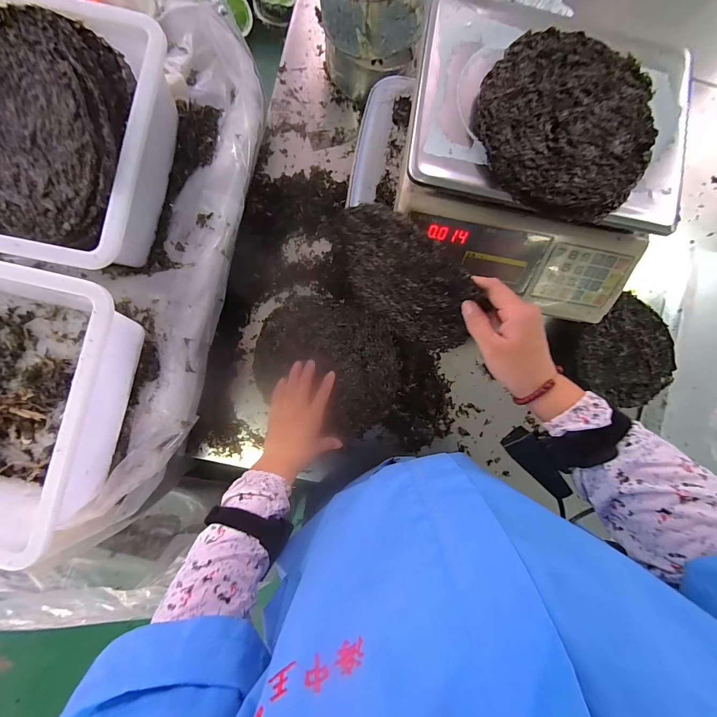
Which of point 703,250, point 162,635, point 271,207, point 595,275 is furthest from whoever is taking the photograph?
point 703,250

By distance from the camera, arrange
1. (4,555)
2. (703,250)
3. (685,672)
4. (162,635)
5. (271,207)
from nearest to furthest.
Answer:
(685,672)
(162,635)
(4,555)
(271,207)
(703,250)

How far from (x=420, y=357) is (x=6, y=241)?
0.586 meters

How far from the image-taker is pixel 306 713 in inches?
6.31

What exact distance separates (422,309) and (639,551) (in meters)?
0.298

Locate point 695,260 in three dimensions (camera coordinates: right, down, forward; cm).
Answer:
(75.3, -21.8, 74.2)

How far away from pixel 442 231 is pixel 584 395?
248 mm

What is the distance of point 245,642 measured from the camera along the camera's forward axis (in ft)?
0.838

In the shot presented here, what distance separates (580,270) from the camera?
444 millimetres

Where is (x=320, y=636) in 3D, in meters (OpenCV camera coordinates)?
(-0.022, 0.159, 0.190)

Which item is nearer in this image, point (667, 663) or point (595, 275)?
point (667, 663)

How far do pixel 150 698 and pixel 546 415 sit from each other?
0.368 metres

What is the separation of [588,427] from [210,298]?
1.568 ft

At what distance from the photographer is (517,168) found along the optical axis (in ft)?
1.151

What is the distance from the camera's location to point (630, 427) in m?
0.288

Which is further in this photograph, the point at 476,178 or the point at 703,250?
the point at 703,250

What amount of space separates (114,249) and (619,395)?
868mm

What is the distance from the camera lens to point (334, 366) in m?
0.533

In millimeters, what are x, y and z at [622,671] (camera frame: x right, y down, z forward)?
(121, 143, 152)

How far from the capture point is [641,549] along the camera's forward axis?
28.3 centimetres

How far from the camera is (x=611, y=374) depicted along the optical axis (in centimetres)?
66.0

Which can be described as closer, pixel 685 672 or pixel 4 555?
pixel 685 672

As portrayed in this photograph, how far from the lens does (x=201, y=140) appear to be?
0.464 metres
